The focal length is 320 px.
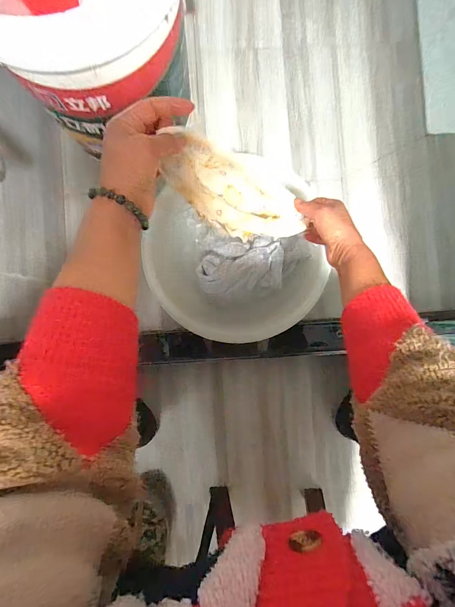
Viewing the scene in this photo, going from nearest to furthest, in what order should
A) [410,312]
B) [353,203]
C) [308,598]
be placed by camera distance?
[308,598] → [410,312] → [353,203]

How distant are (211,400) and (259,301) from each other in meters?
0.234

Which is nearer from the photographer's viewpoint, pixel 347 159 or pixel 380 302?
pixel 380 302

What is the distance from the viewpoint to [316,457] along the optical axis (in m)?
0.679

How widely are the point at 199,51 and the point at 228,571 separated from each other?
87.5cm

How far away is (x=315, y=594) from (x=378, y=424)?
13.3 centimetres

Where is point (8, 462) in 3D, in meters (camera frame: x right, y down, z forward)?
(-0.130, 0.094, 0.193)

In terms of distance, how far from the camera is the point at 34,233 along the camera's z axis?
1.928ft

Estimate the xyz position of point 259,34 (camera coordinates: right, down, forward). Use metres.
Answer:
(0.070, -0.595, 0.717)

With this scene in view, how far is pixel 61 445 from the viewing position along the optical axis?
0.204 metres

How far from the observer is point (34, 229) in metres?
0.589

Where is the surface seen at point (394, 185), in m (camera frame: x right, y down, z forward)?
(0.368, -0.261, 0.716)

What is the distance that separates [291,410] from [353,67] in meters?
0.765

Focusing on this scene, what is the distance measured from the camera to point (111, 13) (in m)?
0.358

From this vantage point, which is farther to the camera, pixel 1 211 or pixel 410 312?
pixel 1 211

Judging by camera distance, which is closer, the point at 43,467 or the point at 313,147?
the point at 43,467

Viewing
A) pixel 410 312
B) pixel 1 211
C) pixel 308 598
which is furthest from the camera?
pixel 1 211

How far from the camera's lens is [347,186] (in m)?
0.711

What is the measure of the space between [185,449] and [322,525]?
471 millimetres

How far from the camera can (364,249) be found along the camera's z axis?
40.1 centimetres

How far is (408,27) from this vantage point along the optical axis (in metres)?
0.732

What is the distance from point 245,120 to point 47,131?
0.407 metres

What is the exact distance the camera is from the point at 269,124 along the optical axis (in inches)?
28.07
